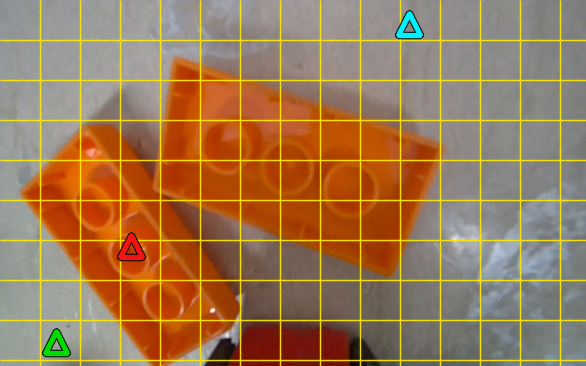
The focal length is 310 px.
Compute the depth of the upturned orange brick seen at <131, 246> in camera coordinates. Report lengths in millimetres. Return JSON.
{"estimate_mm": 91}

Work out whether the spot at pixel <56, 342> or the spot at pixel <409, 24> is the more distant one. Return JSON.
{"estimate": "spot at pixel <56, 342>"}

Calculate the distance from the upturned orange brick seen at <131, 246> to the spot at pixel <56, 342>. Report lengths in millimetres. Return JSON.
{"estimate_mm": 65}

